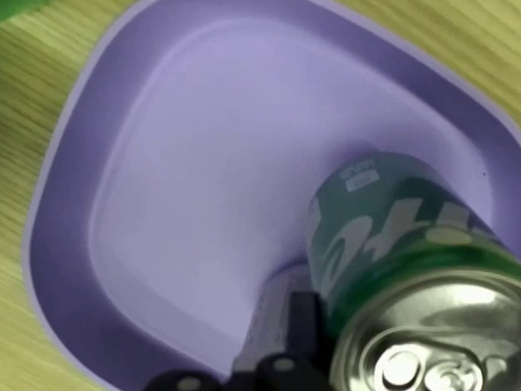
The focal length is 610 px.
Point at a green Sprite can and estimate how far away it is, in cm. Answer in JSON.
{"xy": [440, 316], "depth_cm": 13.5}
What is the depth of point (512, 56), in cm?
22.6
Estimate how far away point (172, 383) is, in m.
0.12
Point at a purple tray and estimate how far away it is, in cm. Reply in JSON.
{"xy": [244, 85], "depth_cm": 23.4}
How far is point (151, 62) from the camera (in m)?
0.23
